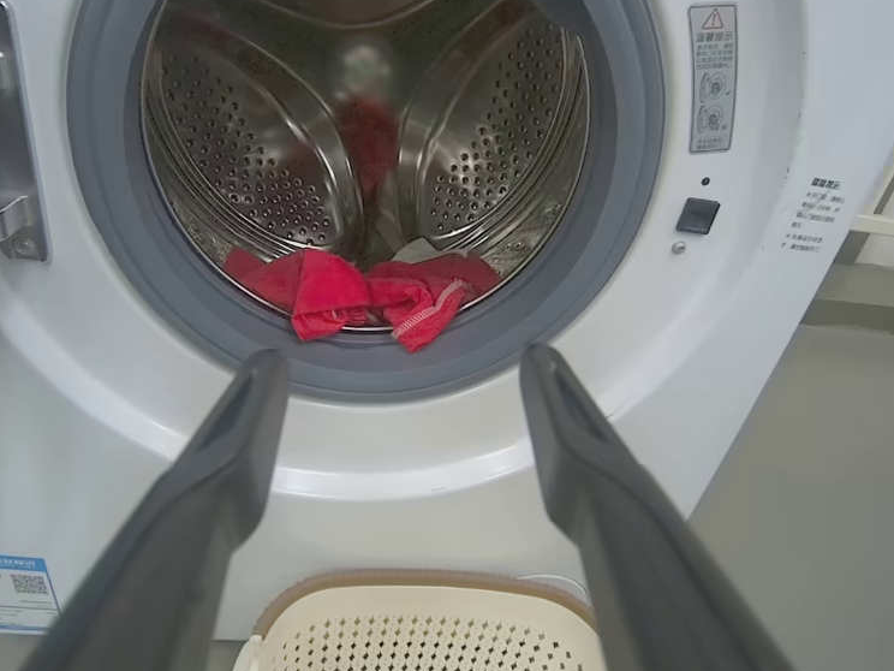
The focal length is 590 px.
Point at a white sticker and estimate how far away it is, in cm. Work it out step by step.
Location: (715, 18)
Edges: (712, 5), (714, 150)
Apparent size = √((714 - 712)² + (150 - 5)²) = 145 px
Actual size ≈ 8.1 cm
Distance = focal length × actual size / apparent size = 590 × 8.1 / 145 = 33.0 cm
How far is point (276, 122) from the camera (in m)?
0.68
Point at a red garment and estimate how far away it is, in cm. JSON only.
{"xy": [309, 283], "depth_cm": 45.2}
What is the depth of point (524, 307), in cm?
41.6
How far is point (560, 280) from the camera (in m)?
0.39
